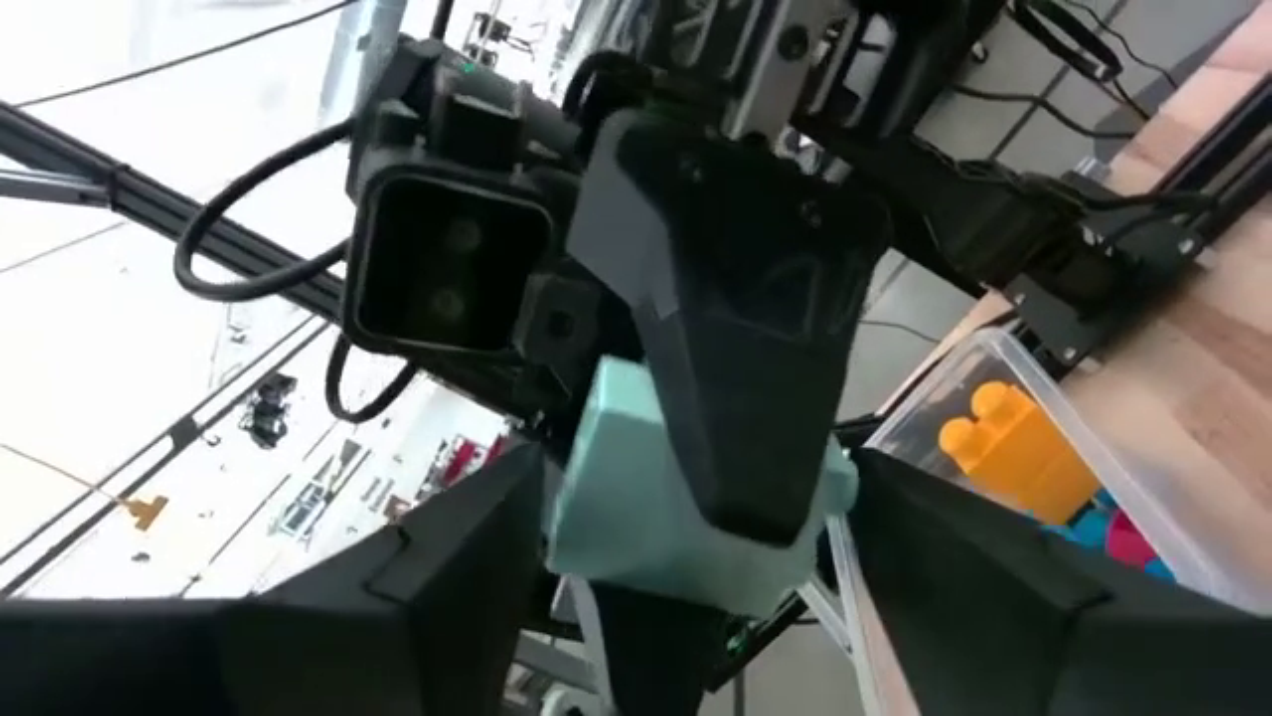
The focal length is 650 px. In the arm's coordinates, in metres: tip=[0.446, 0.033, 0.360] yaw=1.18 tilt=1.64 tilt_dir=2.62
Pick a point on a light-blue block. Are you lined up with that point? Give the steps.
Light-blue block: at (633, 537)
Going straight down, the gripper lands: below the image
Gap right in the image ≈ -0.010 m
Gap up in the image ≈ -0.013 m (measured parallel to the ground, though from here the point appears above the landing spot)
Image right, in the arm's axes = (cos(yaw), sin(yaw)) = (cos(1.18), sin(1.18)) = (0.381, 0.925)
Image up, in the arm's axes = (-sin(yaw), cos(yaw)) = (-0.925, 0.381)
Move = gap right · image right + gap up · image up = -0.010 · (0.381, 0.925) + (-0.013) · (-0.925, 0.381) = (0.008, -0.014) m
Goal = tip + move = (0.446, 0.033) + (0.008, -0.014) = (0.454, 0.019) m
Distance to move = √(0.008² + (-0.014)²) = 0.016 m
Lined up (within 0.02 m)? 0.016 < 0.02, so yes
